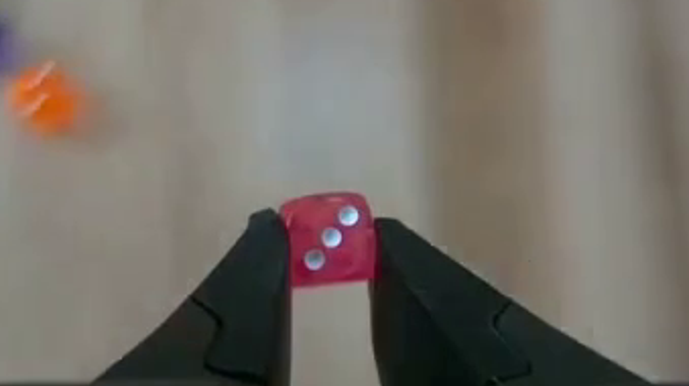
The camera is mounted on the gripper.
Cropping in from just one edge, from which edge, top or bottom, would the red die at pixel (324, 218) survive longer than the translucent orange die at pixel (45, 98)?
Top.

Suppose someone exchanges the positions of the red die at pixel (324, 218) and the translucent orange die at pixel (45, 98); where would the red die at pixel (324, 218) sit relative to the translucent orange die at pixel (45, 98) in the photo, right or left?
Left.

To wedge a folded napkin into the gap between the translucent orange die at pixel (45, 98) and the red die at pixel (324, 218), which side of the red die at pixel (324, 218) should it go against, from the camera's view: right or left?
Left.

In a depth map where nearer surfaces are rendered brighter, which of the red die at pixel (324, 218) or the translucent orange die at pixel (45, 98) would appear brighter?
The red die.

